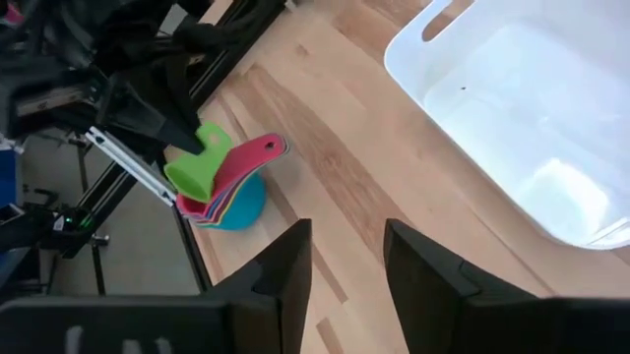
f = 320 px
Point <14, 102> appears at a camera distance of 204 millimeters.
Measured from the camera, the farther of point <103, 247> and point <25, 120> is point <103, 247>.
The estimated distance from point <569, 271> to point <94, 95> is 366 millimeters.
The depth of point <508, 128> is 260 millimeters.
The scene depth at point <569, 271> is 214 millimeters.
In this image, the depth of point <94, 95> is roughly 240 millimeters.
The straight-line distance between point <14, 102> and point <103, 247> is 2229 millimeters.
